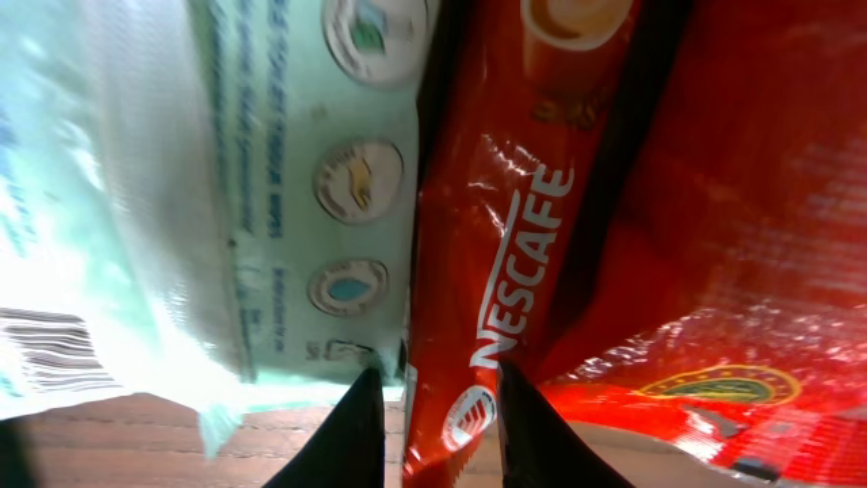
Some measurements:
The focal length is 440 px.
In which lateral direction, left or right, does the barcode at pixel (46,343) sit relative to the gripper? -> Left.
